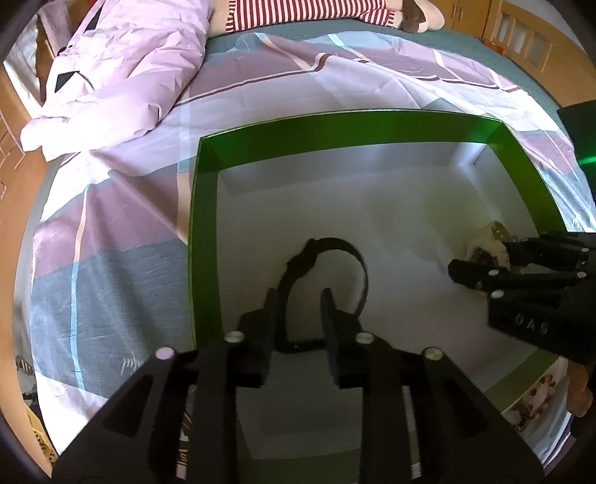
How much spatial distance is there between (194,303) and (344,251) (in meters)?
0.114

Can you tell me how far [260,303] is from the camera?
157 millimetres

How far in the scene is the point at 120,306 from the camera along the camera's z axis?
158 mm

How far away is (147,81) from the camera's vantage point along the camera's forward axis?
228 millimetres

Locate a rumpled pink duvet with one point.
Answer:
[123, 63]

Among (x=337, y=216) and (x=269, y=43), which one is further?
(x=269, y=43)

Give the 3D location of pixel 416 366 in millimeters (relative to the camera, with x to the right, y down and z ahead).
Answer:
(42, 46, 64)

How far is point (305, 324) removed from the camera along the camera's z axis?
14.9 cm

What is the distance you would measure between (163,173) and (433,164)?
11.39 inches

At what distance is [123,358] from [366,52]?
603 millimetres

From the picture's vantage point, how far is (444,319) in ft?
0.463

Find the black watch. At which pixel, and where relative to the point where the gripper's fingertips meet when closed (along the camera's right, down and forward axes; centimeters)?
(335,268), offset (2.8, -1.2, 3.4)

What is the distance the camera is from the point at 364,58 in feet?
1.067

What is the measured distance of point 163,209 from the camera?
198 millimetres

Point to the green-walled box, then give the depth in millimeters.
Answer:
(203,238), 117 millimeters

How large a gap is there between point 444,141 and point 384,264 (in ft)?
0.418

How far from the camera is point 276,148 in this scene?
6.04 inches

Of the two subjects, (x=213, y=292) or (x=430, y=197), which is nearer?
(x=213, y=292)

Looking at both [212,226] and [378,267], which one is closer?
[212,226]

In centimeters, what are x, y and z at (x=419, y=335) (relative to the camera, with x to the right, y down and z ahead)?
(8.8, 7.2, 13.9)
